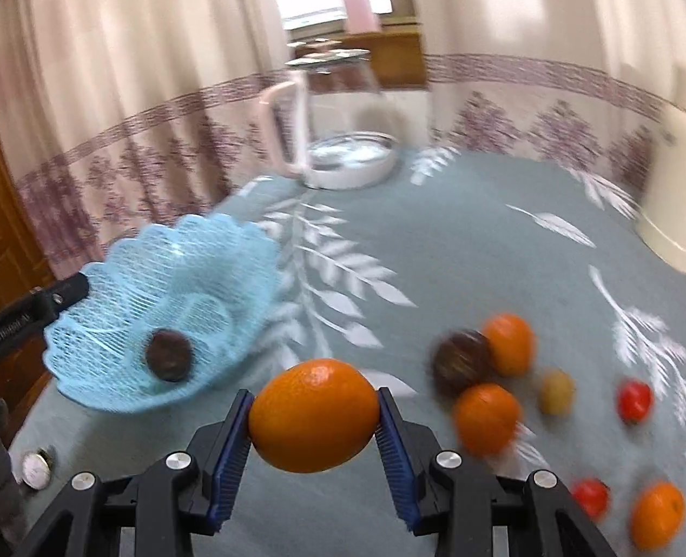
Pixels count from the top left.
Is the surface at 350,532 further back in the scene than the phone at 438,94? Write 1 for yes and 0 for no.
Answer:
Phone not found
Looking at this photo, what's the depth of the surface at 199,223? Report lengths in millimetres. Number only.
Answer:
312
